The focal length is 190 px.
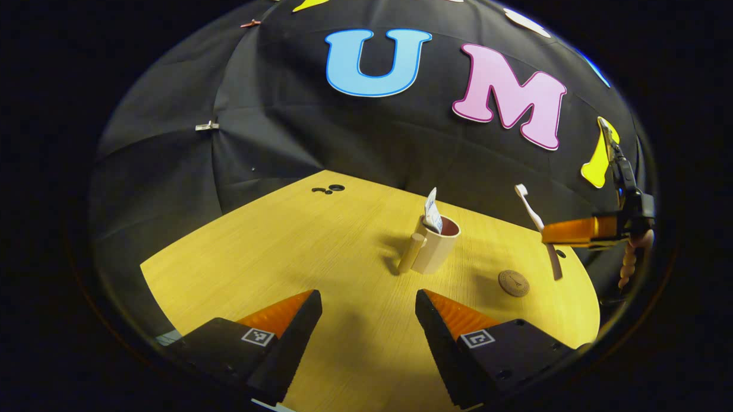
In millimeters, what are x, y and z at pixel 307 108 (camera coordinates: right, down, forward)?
(-207, -388, 567)

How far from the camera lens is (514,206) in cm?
48.0

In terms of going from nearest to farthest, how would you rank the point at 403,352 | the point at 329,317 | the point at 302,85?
the point at 403,352
the point at 329,317
the point at 302,85

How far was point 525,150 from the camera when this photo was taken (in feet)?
1.236

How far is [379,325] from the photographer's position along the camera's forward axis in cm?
21.1

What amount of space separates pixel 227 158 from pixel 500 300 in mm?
958

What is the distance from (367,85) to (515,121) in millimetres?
434

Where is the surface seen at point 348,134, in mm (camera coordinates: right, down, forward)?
(-59, -268, 585)

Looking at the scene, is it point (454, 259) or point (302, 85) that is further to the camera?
point (302, 85)

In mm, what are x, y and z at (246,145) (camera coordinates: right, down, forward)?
(-468, -269, 602)

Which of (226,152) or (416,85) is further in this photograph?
(226,152)

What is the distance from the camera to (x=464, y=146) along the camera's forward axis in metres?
0.464

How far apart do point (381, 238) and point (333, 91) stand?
1.730 feet

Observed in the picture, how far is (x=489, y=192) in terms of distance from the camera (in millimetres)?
503

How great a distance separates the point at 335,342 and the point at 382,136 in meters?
0.581

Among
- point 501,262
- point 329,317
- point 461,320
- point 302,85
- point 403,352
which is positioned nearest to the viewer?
point 461,320

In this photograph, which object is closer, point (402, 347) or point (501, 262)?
point (402, 347)

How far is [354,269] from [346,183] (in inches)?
15.60

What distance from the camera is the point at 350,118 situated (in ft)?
1.797

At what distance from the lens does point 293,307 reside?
0.342 feet

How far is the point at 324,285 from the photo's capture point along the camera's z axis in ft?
0.870

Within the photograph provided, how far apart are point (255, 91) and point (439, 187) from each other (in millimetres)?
805

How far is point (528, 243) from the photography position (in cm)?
41.9
